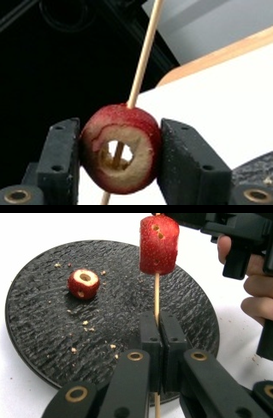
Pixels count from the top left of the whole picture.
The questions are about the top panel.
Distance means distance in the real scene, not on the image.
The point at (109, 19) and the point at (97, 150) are 1.38 m apart.
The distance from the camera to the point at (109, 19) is 1.43 m.
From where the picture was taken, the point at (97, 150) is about 0.10 m away.
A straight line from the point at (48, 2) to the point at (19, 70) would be 0.35 m long.
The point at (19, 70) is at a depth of 1.26 m.
